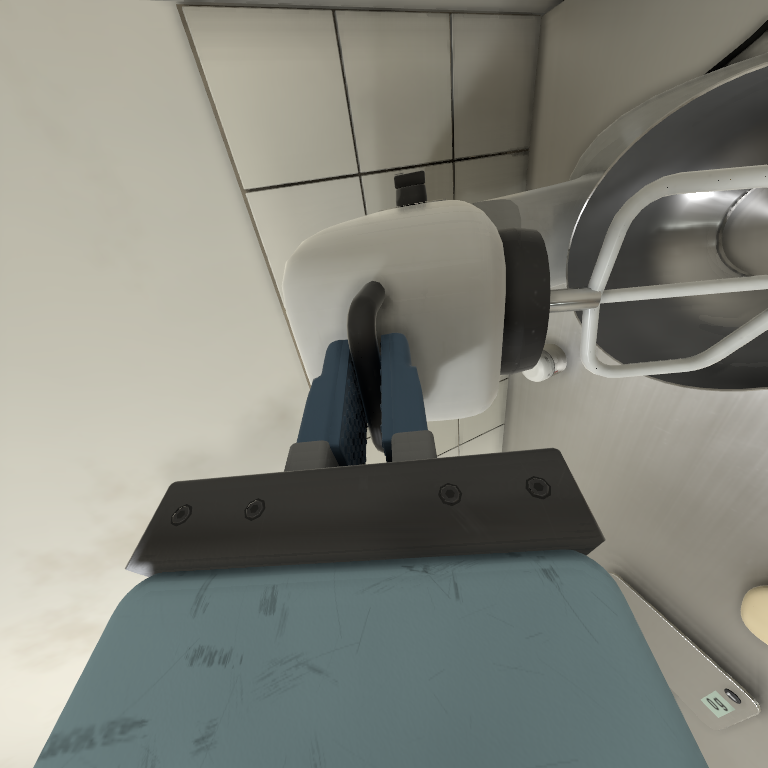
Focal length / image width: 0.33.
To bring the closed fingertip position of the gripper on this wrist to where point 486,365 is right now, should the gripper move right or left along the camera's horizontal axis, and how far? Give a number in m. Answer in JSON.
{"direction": "right", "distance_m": 0.055}

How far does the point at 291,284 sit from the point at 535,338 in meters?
0.128

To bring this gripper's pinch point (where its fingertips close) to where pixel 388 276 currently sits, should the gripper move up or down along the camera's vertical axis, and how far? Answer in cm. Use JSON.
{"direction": "up", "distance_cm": 4.0}

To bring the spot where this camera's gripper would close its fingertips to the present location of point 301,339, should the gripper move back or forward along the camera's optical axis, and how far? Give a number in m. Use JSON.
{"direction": "forward", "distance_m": 0.022}

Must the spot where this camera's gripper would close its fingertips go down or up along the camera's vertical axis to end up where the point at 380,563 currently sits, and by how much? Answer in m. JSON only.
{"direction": "down", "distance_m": 0.041}

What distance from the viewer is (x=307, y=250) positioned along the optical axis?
14.3cm

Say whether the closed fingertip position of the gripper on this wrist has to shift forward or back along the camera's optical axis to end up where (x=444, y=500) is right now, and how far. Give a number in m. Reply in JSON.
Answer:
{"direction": "back", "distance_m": 0.072}

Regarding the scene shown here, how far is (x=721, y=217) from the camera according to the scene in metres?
0.276

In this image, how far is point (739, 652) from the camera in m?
0.444

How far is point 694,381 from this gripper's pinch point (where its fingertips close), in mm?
282

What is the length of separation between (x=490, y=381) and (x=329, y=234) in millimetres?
114

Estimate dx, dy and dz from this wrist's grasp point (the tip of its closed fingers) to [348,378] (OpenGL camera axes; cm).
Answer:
(-0.8, -0.5, 2.7)

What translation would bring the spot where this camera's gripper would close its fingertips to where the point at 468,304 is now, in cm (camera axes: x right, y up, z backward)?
(4.2, 2.8, 0.6)

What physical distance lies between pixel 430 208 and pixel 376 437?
130 millimetres

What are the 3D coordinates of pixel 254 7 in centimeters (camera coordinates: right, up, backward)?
(-13.0, 37.7, -28.7)

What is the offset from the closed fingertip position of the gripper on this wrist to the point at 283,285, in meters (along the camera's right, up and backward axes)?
(-0.047, 0.044, -0.016)

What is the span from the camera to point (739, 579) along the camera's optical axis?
41.1cm

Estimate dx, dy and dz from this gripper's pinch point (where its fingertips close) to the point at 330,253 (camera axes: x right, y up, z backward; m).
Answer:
(-0.021, 0.055, -0.004)

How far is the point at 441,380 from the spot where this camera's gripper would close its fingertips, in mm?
37

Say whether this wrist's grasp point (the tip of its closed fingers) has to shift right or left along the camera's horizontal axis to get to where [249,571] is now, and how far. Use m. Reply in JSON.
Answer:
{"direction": "left", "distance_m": 0.022}
